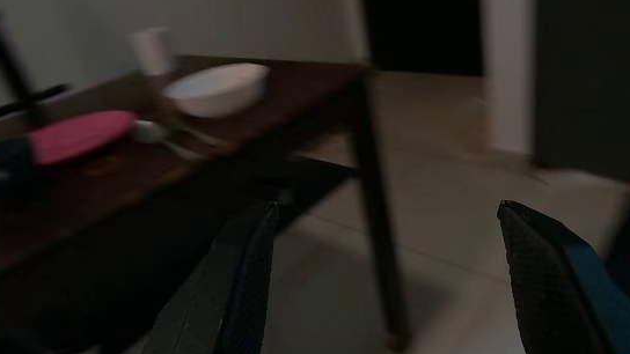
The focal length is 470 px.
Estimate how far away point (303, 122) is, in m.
0.71
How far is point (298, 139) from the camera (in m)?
0.70
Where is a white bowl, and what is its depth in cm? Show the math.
Position in the image: (231, 93)
Edge pixels: (176, 105), (265, 75)
Size in the image = √((265 − 176)² + (105 − 75)²) = 94 px
True size ≈ 14.0 cm
Distance from the camera = focal length × true size ÷ size in the image = 470 × 14.0 ÷ 94 = 70.0 cm
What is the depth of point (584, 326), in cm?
7.4
